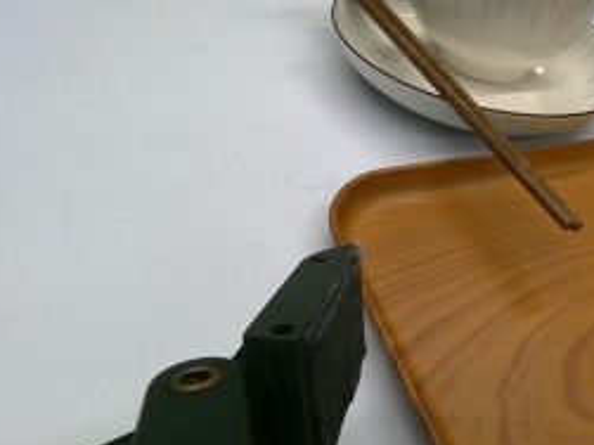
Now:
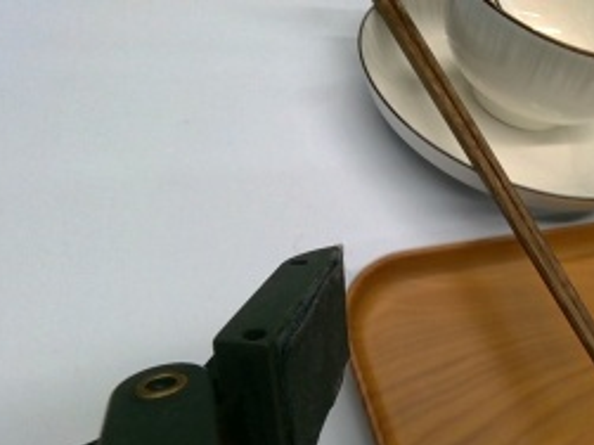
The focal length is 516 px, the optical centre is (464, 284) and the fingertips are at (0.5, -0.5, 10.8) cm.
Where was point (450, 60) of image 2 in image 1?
[423, 33]
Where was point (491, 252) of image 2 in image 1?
[469, 167]
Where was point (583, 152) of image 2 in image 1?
[550, 95]
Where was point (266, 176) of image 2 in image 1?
[260, 129]
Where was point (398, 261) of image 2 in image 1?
[380, 177]
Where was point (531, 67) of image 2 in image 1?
[483, 9]
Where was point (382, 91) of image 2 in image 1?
[360, 52]
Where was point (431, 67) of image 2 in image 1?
[401, 29]
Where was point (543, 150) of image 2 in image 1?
[512, 96]
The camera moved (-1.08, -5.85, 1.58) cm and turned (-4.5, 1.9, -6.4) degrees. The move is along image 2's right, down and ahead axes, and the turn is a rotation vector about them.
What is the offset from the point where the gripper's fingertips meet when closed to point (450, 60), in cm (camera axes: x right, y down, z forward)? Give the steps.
Same point in image 1: (423, 33)
Lens distortion: small
With the camera's turn undone = (423, 33) rotated by (4.5, -1.9, 6.4) degrees = (436, -24)
Disparity in y = -24 - 60 = -84 px
Pixels from centre = -24 - 284 = -308 px
Depth = (focal length * move down - pixels from centre * move ahead) / disparity = (516 * (-5.85) - (-308) * 1.58) / (-84) = (-3018.6 - (-486.64)) / (-84) = -2531.96 / (-84) = 30.1 cm
Right of the camera = (x - centre x) * depth / focal length = (450 - 464) * 30.1 / 516 = -0.8 cm
Down from the camera = (y - centre y) * depth / focal length = (60 - 284) * 30.1 / 516 = -13.1 cm
From the fingertips = (right, down, depth) - fingertips = (-0.8, -13.1, 30.1) - (0.5, -0.5, 10.8) = (-1.3, -12.6, 19.3) cm
Would the fingertips close on that exact spot? no
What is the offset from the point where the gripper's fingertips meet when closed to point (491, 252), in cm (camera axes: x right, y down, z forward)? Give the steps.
Same point in image 1: (469, 167)
Lens distortion: small
With the camera's turn undone = (469, 167) rotated by (4.5, -1.9, 6.4) degrees = (467, 124)
Disparity in y = 124 - 252 = -128 px
Pixels from centre = 124 - 284 = -160 px
Depth = (focal length * move down - pixels from centre * move ahead) / disparity = (516 * (-5.85) - (-160) * 1.58) / (-128) = (-3018.6 - (-252.8)) / (-128) = -2765.8 / (-128) = 21.6 cm
Right of the camera = (x - centre x) * depth / focal length = (491 - 464) * 21.6 / 516 = 1.1 cm
Down from the camera = (y - centre y) * depth / focal length = (252 - 284) * 21.6 / 516 = -1.3 cm
From the fingertips = (right, down, depth) - fingertips = (1.1, -1.3, 21.6) - (0.5, -0.5, 10.8) = (0.6, -0.8, 10.8) cm
Would the fingertips close on that exact spot? no
